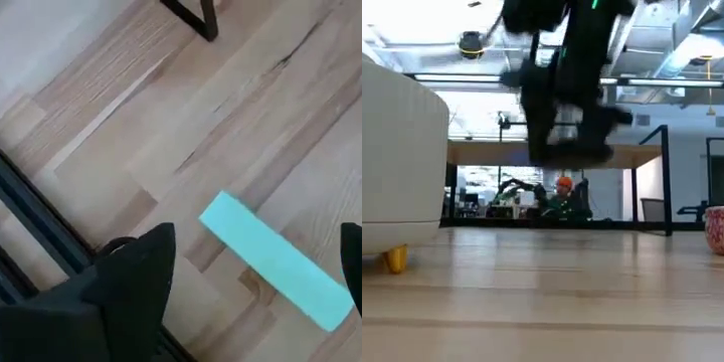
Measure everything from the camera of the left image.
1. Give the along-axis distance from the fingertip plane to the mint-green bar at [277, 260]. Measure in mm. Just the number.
79
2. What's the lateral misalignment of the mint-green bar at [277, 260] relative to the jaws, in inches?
right: 0.8
